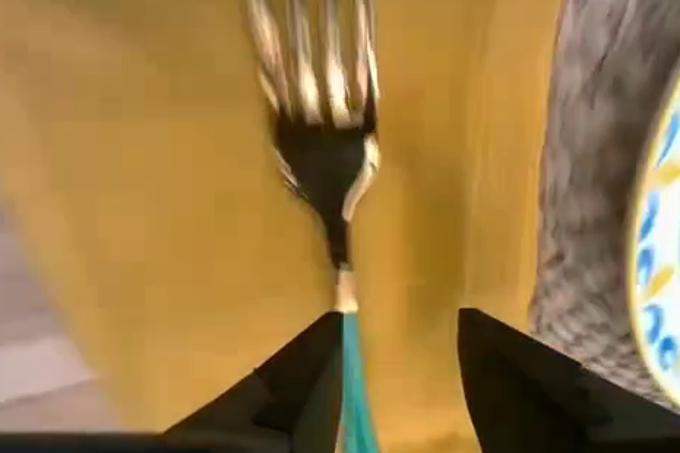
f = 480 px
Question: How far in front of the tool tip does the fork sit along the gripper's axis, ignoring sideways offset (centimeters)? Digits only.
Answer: 2.0

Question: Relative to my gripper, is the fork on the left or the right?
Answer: left

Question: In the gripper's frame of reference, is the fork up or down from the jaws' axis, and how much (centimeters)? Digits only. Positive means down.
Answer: -4.6

